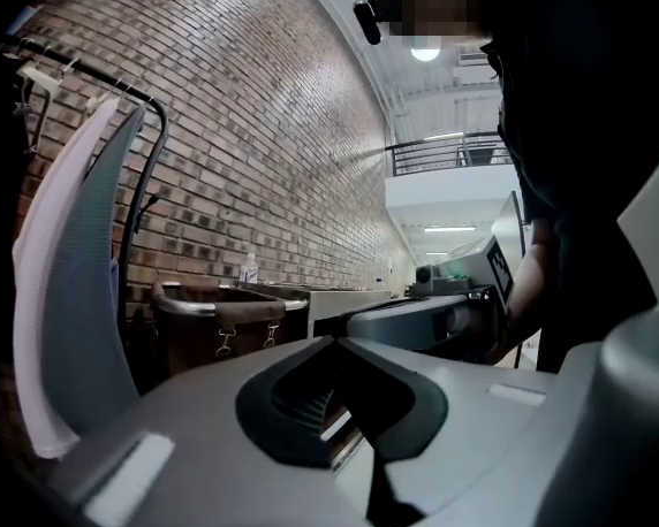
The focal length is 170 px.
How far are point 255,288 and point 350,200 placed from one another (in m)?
1.439

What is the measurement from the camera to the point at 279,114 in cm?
86.2

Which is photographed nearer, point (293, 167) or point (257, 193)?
point (257, 193)

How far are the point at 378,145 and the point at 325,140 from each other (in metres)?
1.966

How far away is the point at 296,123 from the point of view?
39.50 inches

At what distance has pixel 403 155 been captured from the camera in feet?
10.016

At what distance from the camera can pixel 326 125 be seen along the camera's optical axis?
1313mm

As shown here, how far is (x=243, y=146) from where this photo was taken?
0.709 meters

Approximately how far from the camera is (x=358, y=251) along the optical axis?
1.932 m

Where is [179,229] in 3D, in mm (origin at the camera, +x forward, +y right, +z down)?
(520, -555, -119)

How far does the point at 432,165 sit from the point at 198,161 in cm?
370.5

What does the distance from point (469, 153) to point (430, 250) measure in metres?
3.081

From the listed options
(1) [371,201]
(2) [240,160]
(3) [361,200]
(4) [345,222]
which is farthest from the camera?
(1) [371,201]

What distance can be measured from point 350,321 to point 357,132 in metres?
2.534

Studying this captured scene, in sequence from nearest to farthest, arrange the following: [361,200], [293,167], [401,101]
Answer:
[293,167] < [361,200] < [401,101]

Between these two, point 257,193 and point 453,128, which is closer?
point 257,193

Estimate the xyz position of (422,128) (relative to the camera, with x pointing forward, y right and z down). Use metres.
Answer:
(3.581, 2.502, -3.652)

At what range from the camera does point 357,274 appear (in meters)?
1.907

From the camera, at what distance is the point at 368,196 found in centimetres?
218.9

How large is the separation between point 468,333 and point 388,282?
3236mm

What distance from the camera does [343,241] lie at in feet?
5.281

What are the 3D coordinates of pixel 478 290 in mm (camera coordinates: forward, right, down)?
(123, 130, 25)
